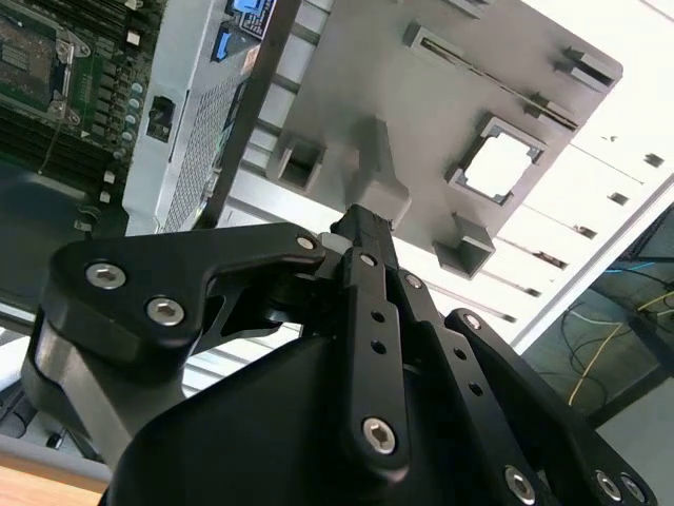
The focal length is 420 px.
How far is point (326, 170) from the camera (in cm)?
36.4
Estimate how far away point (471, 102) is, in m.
0.329
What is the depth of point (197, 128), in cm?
22.1
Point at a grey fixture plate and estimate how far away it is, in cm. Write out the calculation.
Position in the image: (363, 74)
Endpoints: (314, 54), (552, 161)
Apparent span = √((552 − 314)² + (161 − 54)²) = 261 px
Actual span ≈ 21.5 cm
Depth = focal length × actual span ÷ apparent span = 420 × 21.5 ÷ 261 = 34.6 cm
